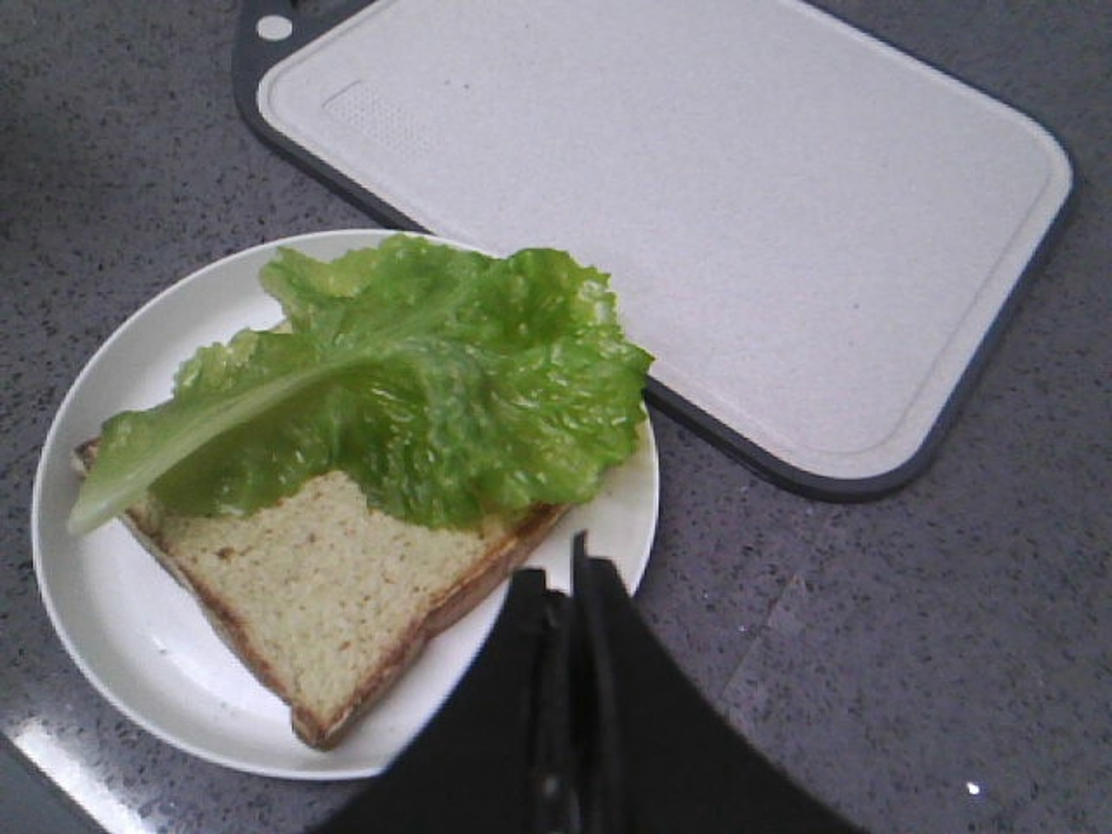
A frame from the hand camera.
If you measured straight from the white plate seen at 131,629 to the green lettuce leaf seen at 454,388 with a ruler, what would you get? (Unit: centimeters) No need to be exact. approximately 11 centimeters
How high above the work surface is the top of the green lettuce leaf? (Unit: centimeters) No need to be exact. approximately 5 centimeters
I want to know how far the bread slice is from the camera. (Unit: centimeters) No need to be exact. approximately 23 centimeters
